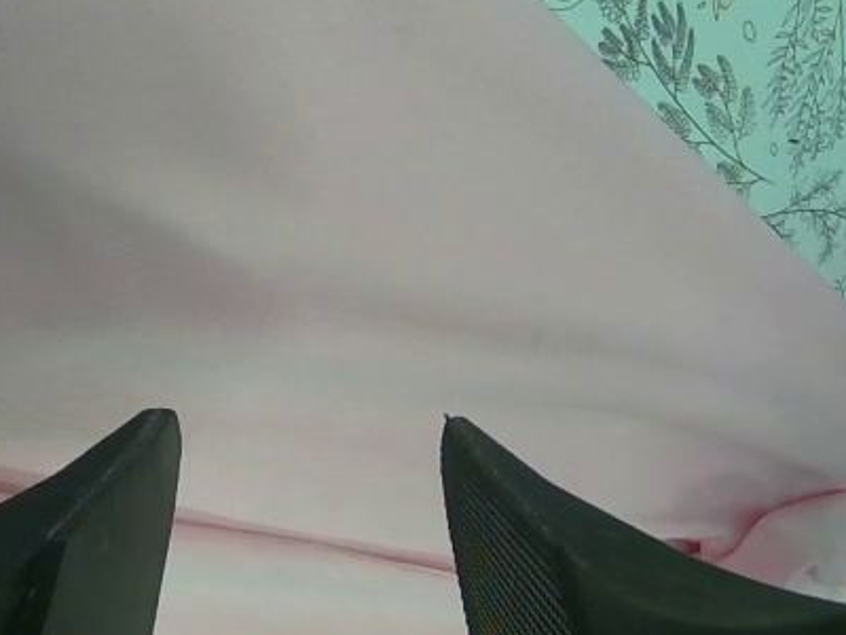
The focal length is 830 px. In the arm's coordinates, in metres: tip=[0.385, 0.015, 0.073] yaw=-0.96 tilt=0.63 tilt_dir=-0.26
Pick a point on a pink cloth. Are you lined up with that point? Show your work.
Pink cloth: pixel (62, 125)
Going straight down, the gripper lands at: (189, 312)
Gap right in the picture ≈ -0.023 m
Gap up in the picture ≈ 0.046 m
Picture right, in the arm's axes = (cos(yaw), sin(yaw)) = (cos(-0.96), sin(-0.96)) = (0.574, -0.819)
Picture up, in the arm's axes = (-sin(yaw), cos(yaw)) = (0.819, 0.574)
Move = gap right * picture right + gap up * picture up = -0.023 * (0.574, -0.819) + 0.046 * (0.819, 0.574) = (0.024, 0.045) m
Target = tip + move = (0.385, 0.015) + (0.024, 0.045) = (0.409, 0.060) m
Length of the move = sqrt(0.024^2 + 0.045^2) = 0.051 m
Lined up (within 0.02 m)? 0.051 >= 0.02, so no
